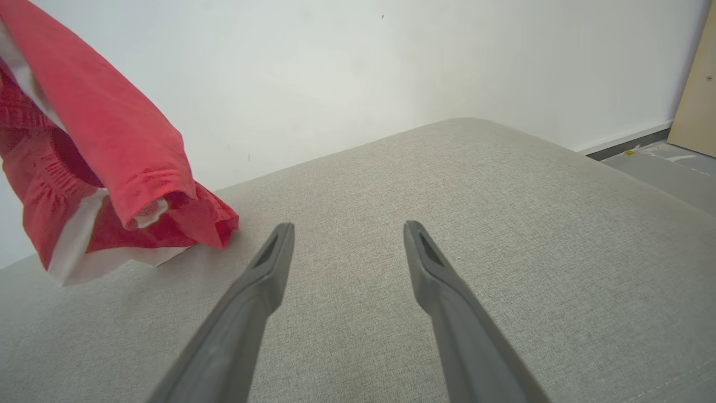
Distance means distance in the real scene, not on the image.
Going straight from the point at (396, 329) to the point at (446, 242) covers 9.5 cm.
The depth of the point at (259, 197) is 41.0 cm.
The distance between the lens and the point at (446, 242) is 25.3 cm.
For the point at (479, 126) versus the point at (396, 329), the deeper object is the point at (479, 126).
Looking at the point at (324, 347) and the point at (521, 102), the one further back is the point at (521, 102).
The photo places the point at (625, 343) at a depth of 16.7 cm.
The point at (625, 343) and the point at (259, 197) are 42.0 cm apart.
